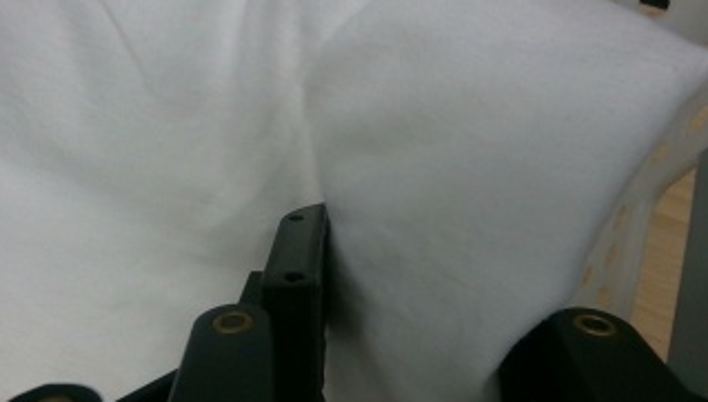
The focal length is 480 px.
Operator: For my depth test, please say which of the point at (675,16) and the point at (220,356) is the farther object.
Robot: The point at (675,16).
Operator: Estimate the distance between the camera and the point at (631,340).
Robot: Roughly 67 mm.
Operator: From where this photo was taken, how far away is the point at (569,334)?
Robot: Roughly 68 mm.
Operator: What's the 3D distance the point at (569,334) to the point at (220,356)?
Robot: Roughly 48 mm.
Operator: What's the depth of the point at (487,325) in this frame?
Robot: Roughly 73 mm.
Operator: Could you estimate how far the point at (666,263) is from the camera?
Robot: Roughly 188 mm.
